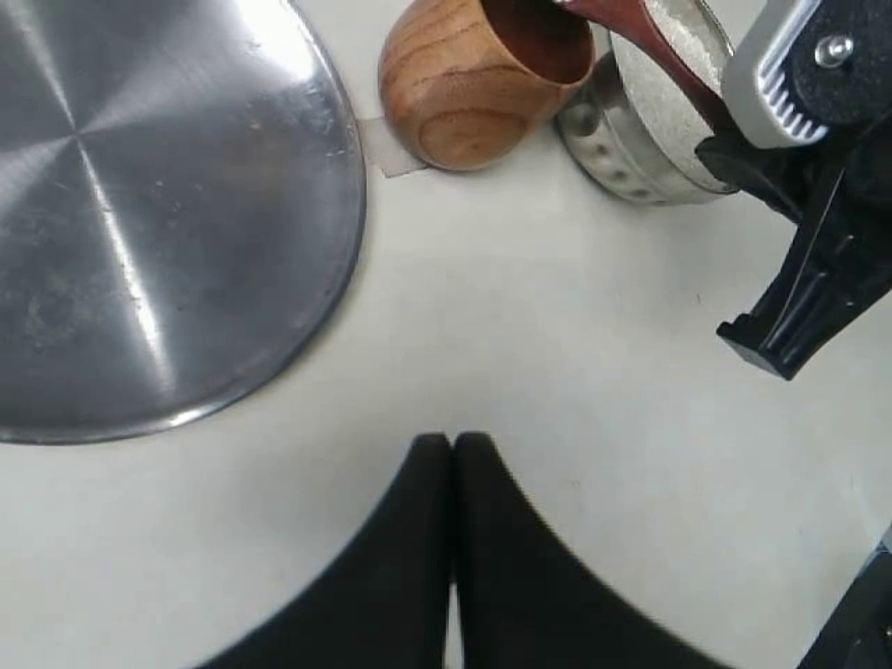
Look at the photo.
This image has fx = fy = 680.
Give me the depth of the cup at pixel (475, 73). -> 26.3 cm.
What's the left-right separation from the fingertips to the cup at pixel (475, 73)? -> Right by 1.1 cm.
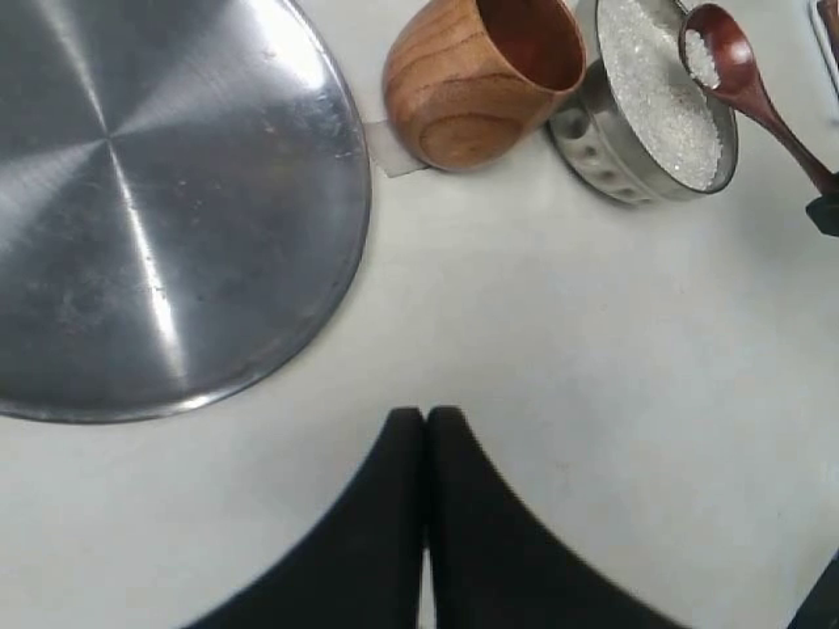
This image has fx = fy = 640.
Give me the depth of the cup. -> 26.2 cm.
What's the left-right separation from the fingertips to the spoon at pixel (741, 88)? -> Right by 18.9 cm.
